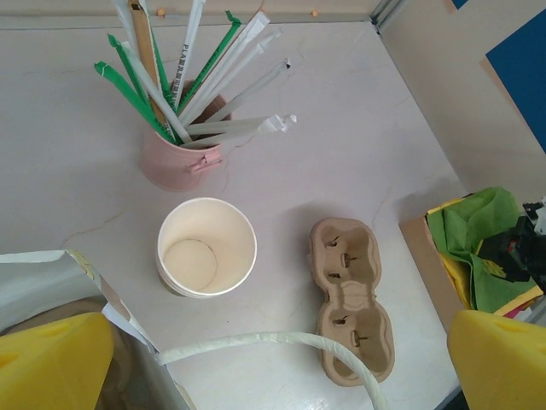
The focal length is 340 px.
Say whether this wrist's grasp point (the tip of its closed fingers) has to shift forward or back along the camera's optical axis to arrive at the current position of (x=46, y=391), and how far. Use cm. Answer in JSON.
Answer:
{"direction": "back", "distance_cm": 2.4}

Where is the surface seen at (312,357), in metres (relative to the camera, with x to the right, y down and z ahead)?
(0.052, 0.203, 0.444)

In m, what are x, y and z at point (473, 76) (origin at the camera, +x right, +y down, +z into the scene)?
(0.417, -0.267, 0.694)

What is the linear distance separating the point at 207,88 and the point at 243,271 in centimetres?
20.9

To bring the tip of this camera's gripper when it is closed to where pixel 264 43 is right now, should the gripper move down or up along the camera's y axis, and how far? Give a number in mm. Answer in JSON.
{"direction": "up", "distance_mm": 202}

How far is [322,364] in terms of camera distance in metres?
0.393

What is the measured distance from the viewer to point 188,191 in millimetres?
455

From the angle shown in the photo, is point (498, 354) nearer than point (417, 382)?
Yes

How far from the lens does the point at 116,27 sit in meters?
0.502

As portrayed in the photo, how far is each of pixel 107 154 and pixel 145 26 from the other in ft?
0.629

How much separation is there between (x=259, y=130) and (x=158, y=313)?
24.2cm

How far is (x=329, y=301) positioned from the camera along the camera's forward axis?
425 millimetres

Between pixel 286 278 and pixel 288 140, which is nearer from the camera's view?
pixel 286 278

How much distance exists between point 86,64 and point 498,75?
734mm

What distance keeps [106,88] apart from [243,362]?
40.5 cm

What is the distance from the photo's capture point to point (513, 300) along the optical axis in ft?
1.734

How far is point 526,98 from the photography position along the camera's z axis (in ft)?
2.070

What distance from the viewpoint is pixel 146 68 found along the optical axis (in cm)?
31.7

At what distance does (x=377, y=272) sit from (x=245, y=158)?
25.2 centimetres

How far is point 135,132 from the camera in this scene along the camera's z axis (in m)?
0.453

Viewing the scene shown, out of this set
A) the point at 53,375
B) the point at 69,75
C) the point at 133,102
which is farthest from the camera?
the point at 69,75

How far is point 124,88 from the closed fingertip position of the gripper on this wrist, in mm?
264

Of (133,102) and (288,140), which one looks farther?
(288,140)

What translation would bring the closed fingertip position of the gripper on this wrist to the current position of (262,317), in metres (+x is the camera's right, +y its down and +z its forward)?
(-0.016, 0.112, 0.342)

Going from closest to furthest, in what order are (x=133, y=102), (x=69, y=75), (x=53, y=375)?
(x=53, y=375)
(x=133, y=102)
(x=69, y=75)

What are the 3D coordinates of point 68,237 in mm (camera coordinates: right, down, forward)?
(-233, 37, 379)

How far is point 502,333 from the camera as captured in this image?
0.075m
